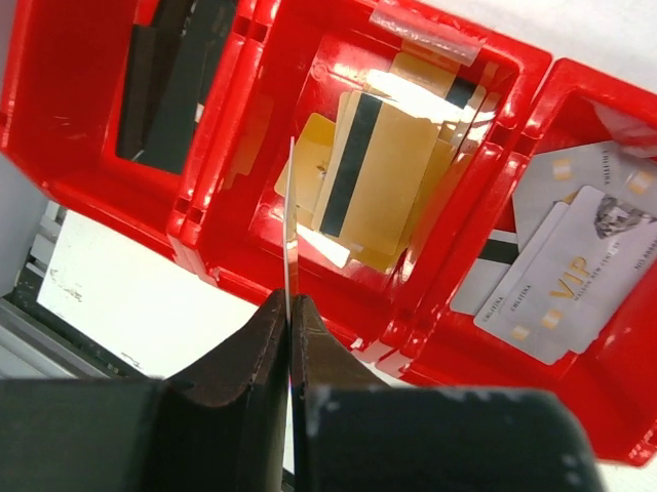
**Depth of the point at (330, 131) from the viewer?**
About 26.4 cm from the camera.

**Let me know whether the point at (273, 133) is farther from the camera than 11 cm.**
yes

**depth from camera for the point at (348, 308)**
Approximately 27.2 cm.

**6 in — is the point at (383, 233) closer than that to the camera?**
no

